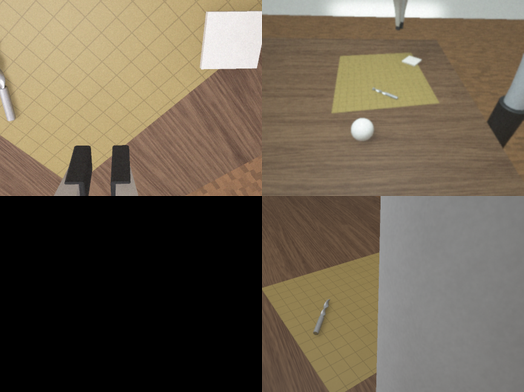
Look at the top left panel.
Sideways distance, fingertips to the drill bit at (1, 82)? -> 13.3 centimetres to the left
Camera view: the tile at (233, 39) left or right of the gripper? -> right
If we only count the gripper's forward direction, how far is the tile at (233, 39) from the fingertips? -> around 17.7 centimetres
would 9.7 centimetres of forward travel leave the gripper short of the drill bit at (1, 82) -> yes
